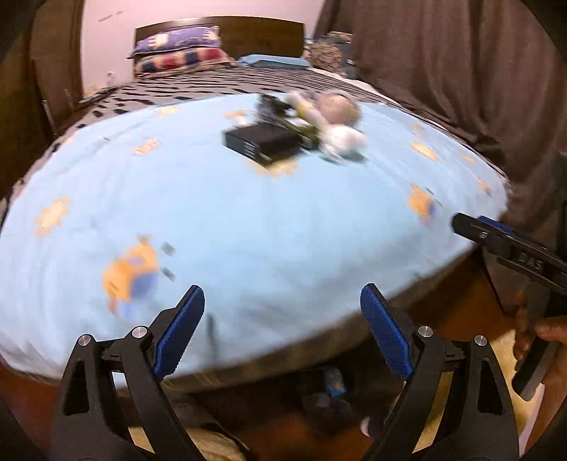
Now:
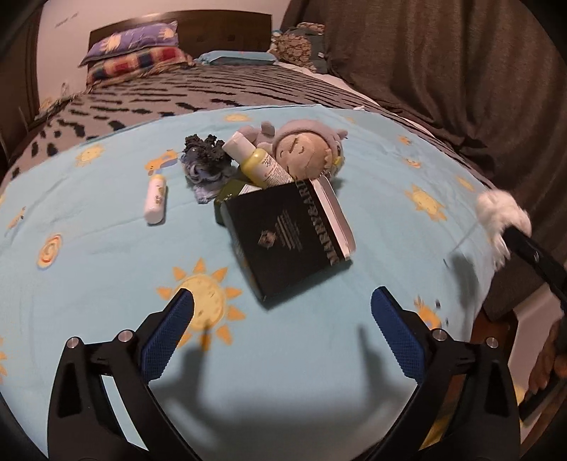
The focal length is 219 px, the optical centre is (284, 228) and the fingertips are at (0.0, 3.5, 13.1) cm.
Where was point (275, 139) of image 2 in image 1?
[319, 100]
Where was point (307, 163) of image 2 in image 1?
[339, 112]
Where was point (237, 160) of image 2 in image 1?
[295, 108]
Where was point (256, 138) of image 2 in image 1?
[306, 98]
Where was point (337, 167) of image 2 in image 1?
[357, 117]
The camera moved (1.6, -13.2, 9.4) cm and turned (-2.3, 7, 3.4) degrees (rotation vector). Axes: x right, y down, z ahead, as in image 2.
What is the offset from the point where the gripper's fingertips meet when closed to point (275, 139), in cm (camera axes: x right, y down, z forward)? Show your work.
Match in image 1: (319, 100)
Lens distortion: too large to triangulate
Estimated depth ≈ 21.9 cm
Right of the camera ≈ -1.0 cm
Down from the camera ≈ -9.4 cm
Offset = (right, down, depth) − fingertips = (-1.0, -9.4, 21.9) − (0.0, 3.5, 13.1) = (-1.0, -12.9, 8.8) cm
Between the fingers? no
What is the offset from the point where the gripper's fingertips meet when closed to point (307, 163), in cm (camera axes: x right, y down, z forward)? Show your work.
Match in image 1: (339, 112)
Lens distortion: too large to triangulate
Estimated depth ≈ 20.5 cm
Right of the camera ≈ 2.2 cm
Down from the camera ≈ -6.3 cm
Offset = (right, down, depth) − fingertips = (2.2, -6.3, 20.5) − (0.0, 3.5, 13.1) = (2.2, -9.8, 7.4) cm
Between the fingers? no
